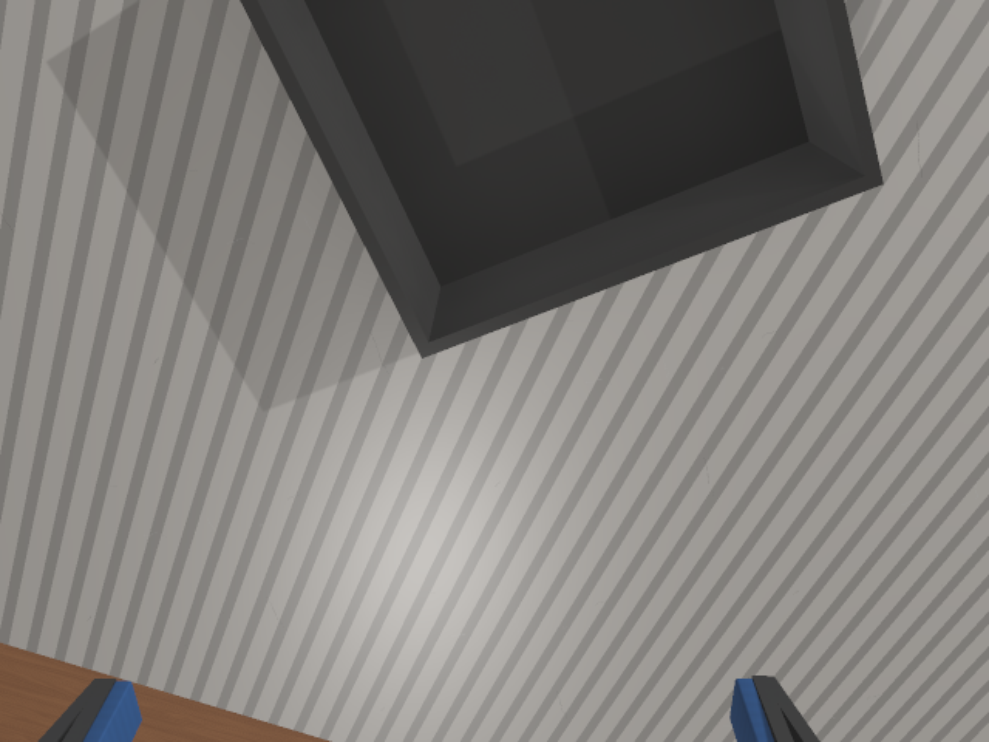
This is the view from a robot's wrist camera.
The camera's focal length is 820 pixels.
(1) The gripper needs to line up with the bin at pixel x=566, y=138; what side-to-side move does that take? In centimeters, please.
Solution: From here, 3.3 cm right.
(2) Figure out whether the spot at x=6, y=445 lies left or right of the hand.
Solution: Pretty sure it's left.
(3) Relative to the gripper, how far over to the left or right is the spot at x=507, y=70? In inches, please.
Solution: About 0.4 in right.
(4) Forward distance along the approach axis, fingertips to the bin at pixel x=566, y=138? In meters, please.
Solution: 0.243 m more.
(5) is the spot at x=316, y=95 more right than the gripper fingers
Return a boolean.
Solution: False
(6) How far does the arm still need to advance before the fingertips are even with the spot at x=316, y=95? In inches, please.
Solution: Something like 7.9 in.
